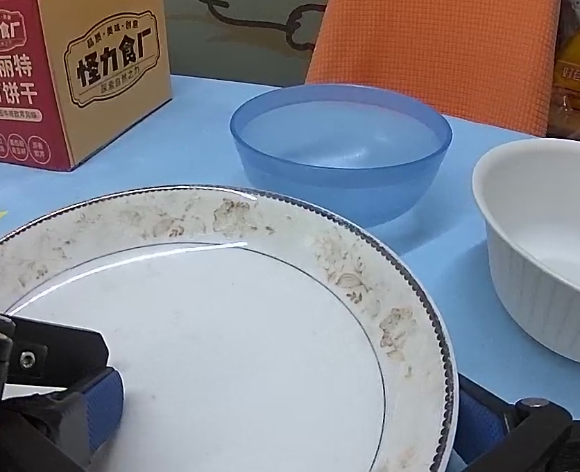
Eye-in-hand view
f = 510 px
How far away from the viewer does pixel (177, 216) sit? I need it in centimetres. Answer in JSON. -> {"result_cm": 18.9}
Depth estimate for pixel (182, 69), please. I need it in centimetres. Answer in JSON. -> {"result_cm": 160.8}
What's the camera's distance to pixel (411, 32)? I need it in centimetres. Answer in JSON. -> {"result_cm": 71.9}
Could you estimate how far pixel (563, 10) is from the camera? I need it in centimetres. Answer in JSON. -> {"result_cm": 89.3}
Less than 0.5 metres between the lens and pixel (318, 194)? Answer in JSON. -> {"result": true}
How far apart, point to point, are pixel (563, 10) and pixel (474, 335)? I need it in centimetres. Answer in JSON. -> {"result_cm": 100.5}
